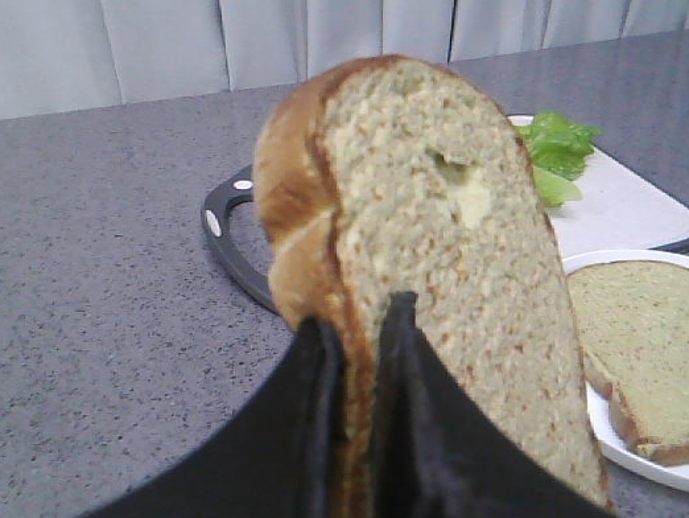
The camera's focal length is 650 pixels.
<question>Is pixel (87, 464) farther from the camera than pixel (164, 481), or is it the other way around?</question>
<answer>pixel (87, 464)</answer>
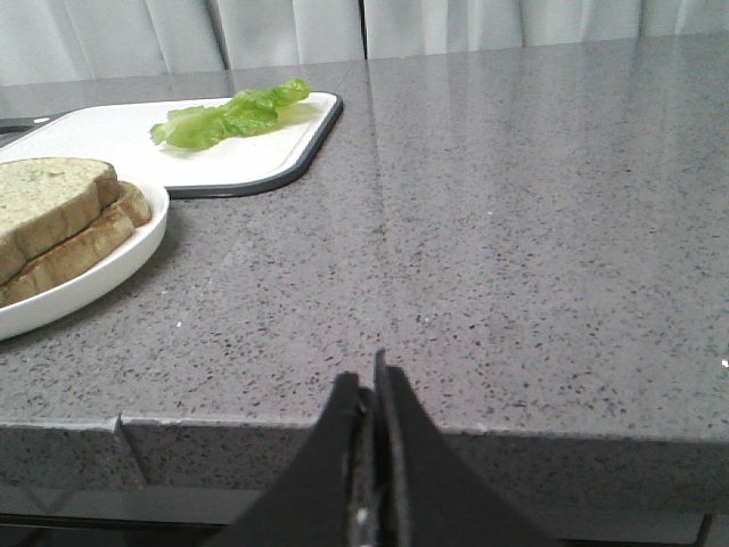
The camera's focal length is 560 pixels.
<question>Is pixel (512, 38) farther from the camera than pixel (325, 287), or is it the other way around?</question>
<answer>pixel (512, 38)</answer>
